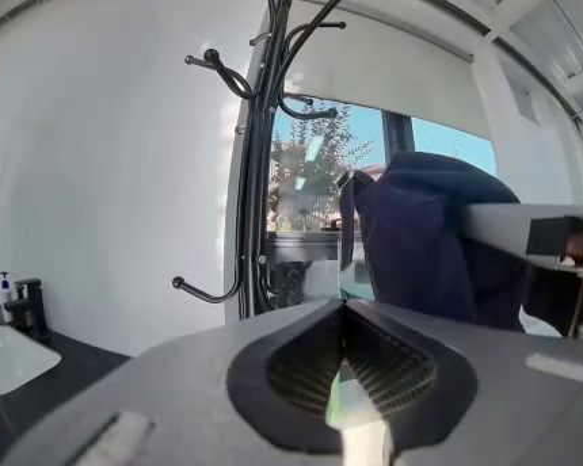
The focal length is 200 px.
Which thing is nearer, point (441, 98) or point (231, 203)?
point (231, 203)

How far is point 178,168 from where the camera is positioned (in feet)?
1.82

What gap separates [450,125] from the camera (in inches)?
32.23

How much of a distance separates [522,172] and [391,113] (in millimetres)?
981

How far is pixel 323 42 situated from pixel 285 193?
806 mm

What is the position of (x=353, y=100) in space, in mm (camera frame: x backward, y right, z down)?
(-776, 260, -600)

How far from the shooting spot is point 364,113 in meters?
0.88

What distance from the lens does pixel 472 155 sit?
867 mm

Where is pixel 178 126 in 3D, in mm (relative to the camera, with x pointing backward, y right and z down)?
(-552, -356, -305)

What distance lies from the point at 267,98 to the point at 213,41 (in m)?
0.59

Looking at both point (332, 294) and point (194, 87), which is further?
point (332, 294)

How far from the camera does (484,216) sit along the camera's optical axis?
0.08 m

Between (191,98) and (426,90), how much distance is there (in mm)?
1164

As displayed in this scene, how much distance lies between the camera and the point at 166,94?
547mm

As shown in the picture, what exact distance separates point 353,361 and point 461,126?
53.96 inches

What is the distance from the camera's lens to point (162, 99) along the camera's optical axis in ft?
1.79

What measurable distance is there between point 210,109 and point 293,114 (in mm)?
379

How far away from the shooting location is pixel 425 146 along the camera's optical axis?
2.769ft

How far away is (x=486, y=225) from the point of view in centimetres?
8.2

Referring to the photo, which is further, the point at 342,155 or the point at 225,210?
the point at 342,155

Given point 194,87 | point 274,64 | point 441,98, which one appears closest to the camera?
point 274,64

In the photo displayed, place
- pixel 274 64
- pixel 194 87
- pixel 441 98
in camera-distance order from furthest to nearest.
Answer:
pixel 441 98 → pixel 194 87 → pixel 274 64

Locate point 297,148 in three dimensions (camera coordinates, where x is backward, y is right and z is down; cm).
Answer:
(-86.3, 1.8, -37.5)
